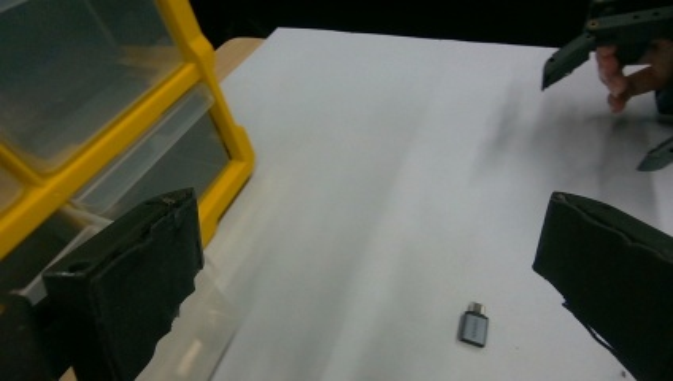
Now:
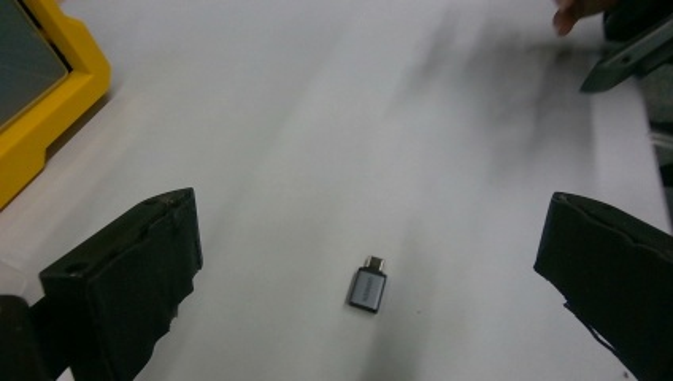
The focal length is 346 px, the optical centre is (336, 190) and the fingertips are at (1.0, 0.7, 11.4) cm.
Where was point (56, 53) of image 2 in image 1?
[225, 148]
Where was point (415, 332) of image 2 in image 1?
[515, 364]
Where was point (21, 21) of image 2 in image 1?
[211, 131]
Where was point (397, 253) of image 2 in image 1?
[494, 300]
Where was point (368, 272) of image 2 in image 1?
[473, 315]
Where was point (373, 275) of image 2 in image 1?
[478, 317]
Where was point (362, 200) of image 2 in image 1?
[460, 256]
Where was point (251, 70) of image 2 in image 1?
[356, 150]
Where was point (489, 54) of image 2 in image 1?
[552, 127]
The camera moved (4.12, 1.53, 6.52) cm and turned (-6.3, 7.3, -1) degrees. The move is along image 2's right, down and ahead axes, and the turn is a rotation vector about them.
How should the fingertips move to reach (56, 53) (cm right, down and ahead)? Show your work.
Same point in image 1: (225, 148)
Lens distortion: small
Corrected for the turn = (225, 148) rotated by (6.3, -7.3, 1) degrees = (172, 103)
Disparity in x = 172 - 56 = 116 px
Pixels from centre = 172 - 336 = -164 px
Depth = (focal length * move right - pixels from centre * move ahead) / disparity = (346 * 4.12 - (-164) * 6.52) / 116 = (1425.52 - (-1069.28)) / 116 = 2494.8 / 116 = 21.5 cm
Right of the camera: about -17.6 cm
Down from the camera: about -8.7 cm
Offset = (right, down, depth) - fingertips = (-17.6, -8.7, 21.5) - (1.0, 0.7, 11.4) = (-18.6, -9.4, 10.1) cm
Would the fingertips close on that exact spot? no
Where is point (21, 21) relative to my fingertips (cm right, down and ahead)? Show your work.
Same point in image 1: (211, 131)
Lens distortion: small
Corrected for the turn = (211, 131) rotated by (6.3, -7.3, 1) degrees = (156, 83)
Disparity in x = 156 - 21 = 135 px
Pixels from centre = 156 - 336 = -180 px
Depth = (focal length * move right - pixels from centre * move ahead) / disparity = (346 * 4.12 - (-180) * 6.52) / 135 = (1425.52 - (-1173.6)) / 135 = 2599.12 / 135 = 19.3 cm
Right of the camera = (x - centre x) * depth / focal length = (21 - 336) * 19.3 / 346 = -17.6 cm
Down from the camera = (y - centre y) * depth / focal length = (21 - 190) * 19.3 / 346 = -9.4 cm
Offset = (right, down, depth) - fingertips = (-17.6, -9.4, 19.3) - (1.0, 0.7, 11.4) = (-18.6, -10.1, 7.9) cm
Would the fingertips close on that exact spot? no
